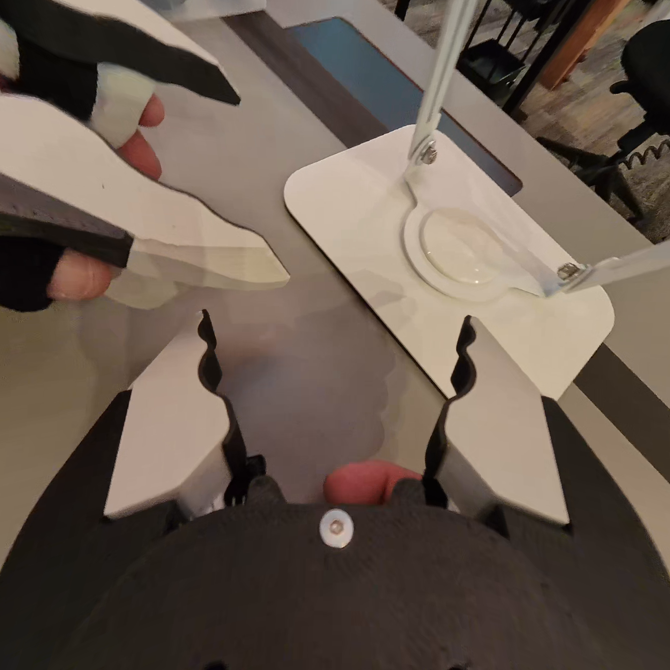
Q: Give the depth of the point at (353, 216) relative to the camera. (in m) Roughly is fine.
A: 0.20 m
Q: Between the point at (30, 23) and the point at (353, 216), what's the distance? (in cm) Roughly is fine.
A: 15 cm
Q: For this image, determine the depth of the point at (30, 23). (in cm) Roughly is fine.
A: 9 cm
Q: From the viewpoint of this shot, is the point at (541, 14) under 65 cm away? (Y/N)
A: N
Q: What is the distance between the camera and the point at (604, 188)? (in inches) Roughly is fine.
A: 49 in
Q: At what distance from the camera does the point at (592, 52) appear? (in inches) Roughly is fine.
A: 82 in
